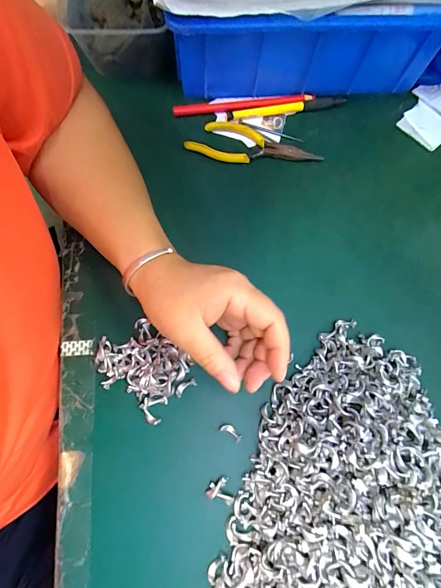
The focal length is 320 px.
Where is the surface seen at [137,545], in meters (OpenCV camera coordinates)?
(-0.062, 0.189, 0.240)

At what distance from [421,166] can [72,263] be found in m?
0.39

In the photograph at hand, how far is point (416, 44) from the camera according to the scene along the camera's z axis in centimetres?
32.5

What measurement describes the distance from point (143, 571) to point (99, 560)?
33 millimetres

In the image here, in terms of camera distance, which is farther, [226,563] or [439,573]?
[226,563]

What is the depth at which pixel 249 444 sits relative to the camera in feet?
0.86

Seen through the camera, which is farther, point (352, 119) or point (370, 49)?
point (352, 119)

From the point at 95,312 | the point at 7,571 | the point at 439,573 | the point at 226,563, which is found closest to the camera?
the point at 439,573

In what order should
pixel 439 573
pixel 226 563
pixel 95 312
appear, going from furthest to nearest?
pixel 95 312 > pixel 226 563 > pixel 439 573

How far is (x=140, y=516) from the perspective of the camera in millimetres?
245

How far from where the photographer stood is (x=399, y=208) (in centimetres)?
35.9

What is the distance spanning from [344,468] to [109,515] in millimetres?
179

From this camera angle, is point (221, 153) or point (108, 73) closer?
point (221, 153)

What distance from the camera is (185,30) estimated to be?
0.29 m

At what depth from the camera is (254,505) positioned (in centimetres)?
24.7

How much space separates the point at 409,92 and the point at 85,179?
38.4 cm

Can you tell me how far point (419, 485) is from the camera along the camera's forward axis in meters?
0.22

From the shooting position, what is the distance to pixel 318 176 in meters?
0.36

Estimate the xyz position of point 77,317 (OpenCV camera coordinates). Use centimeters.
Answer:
(-12.8, 2.1, 28.8)

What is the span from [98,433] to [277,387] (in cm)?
15.1

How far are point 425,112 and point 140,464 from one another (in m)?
0.47

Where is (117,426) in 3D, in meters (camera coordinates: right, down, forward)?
(-0.084, 0.108, 0.262)

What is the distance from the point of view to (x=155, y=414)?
0.869ft
